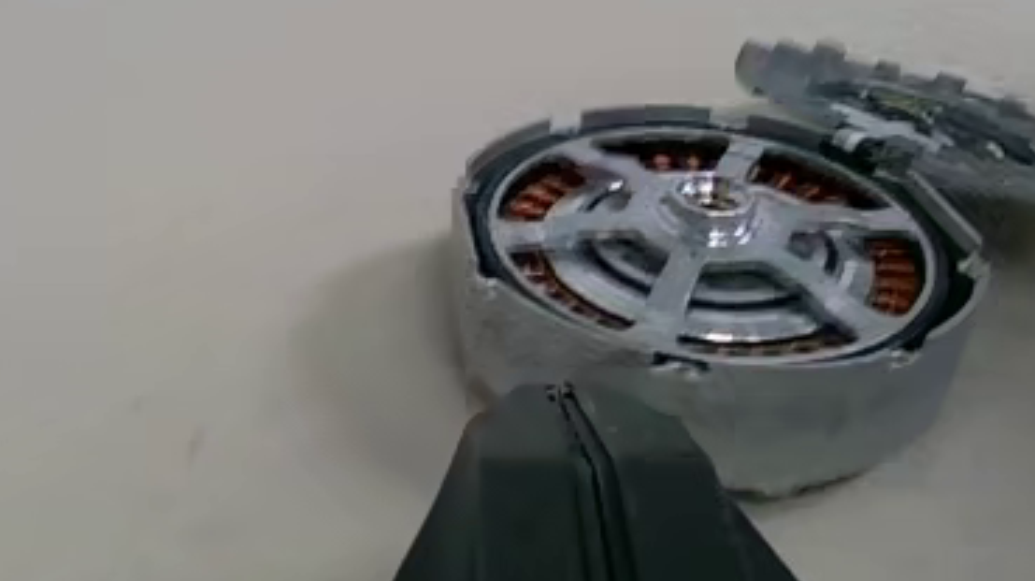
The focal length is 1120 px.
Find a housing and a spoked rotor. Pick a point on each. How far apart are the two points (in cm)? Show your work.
Housing: at (722, 307), depth ≈ 18.0 cm
Spoked rotor: at (722, 228), depth ≈ 18.8 cm
Offset across the image ≈ 1.4 cm
Depth offset = 18.8 − 18.0 = 0.8 cm
Straight-line distance = √(offset across the image² + depth offset²) = √(1.4² + 0.8²) = 1.6 cm
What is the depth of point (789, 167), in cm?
22.1
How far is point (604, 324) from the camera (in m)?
0.178
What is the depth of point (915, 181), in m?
0.207
